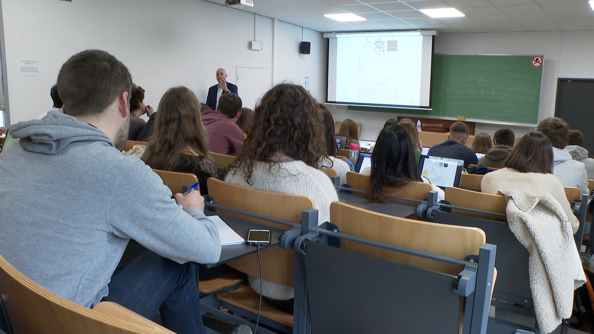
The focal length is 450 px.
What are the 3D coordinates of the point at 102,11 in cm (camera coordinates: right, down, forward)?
(-234, -186, 540)

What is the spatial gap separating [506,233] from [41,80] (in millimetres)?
4887

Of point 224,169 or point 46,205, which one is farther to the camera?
point 224,169

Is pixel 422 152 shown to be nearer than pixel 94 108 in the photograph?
No

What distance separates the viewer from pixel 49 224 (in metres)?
1.08

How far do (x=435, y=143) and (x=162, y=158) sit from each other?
5.99 metres

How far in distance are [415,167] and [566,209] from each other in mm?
822

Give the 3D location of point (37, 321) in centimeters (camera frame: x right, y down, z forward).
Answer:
(-48, 28, 83)

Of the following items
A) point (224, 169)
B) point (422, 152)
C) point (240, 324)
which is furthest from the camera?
point (422, 152)

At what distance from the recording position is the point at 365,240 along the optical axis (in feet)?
4.54

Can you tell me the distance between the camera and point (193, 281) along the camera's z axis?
154 cm

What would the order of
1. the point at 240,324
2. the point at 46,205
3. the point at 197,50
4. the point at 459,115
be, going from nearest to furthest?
the point at 46,205, the point at 240,324, the point at 197,50, the point at 459,115

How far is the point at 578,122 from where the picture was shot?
8.04 meters

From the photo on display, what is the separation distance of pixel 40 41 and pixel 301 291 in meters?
4.65

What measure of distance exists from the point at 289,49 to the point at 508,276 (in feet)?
23.8

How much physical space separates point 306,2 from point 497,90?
167 inches

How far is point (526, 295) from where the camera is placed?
80.7 inches

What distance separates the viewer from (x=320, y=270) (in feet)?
4.82

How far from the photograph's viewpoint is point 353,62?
934cm

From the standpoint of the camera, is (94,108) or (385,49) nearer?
(94,108)

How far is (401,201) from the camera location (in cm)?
236

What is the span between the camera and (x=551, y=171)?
100 inches

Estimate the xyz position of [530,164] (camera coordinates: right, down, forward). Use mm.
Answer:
(1280, -13, 2471)
